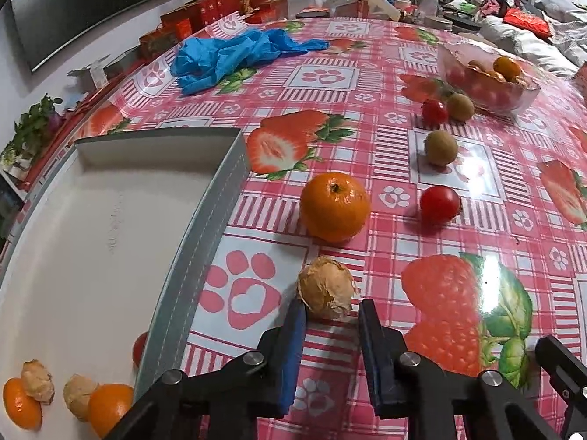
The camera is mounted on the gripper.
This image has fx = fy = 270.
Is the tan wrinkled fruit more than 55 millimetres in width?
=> no
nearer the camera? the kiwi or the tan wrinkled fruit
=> tan wrinkled fruit
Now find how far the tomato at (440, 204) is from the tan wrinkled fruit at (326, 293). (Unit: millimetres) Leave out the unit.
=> 83
